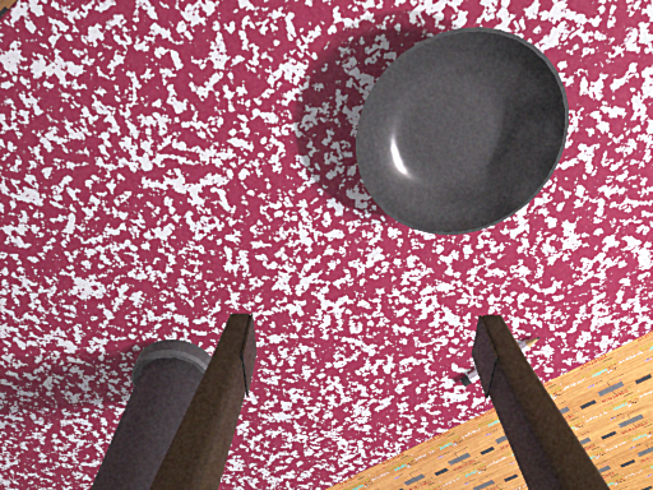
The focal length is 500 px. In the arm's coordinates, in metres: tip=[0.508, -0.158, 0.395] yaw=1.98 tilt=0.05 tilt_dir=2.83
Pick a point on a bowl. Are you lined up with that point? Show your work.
Bowl: at (462, 130)
Where the gripper would land: (335, 108)
Offset right in the picture ≈ 0.109 m
Offset up in the picture ≈ -0.019 m
Picture right, in the arm's axes = (cos(yaw), sin(yaw)) = (cos(1.98), sin(1.98)) = (-0.398, 0.917)
Picture up, in the arm's axes = (-sin(yaw), cos(yaw)) = (-0.917, -0.398)
Move = offset right × picture right + offset up × picture up = 0.109 × (-0.398, 0.917) + (-0.019) × (-0.917, -0.398) = (-0.026, 0.108) m
Target = tip + move = (0.508, -0.158) + (-0.026, 0.108) = (0.482, -0.050) m
Length of the move = √((-0.026)² + 0.108²) = 0.111 m
Lined up (within 0.02 m)? 0.111 ≥ 0.02, so no
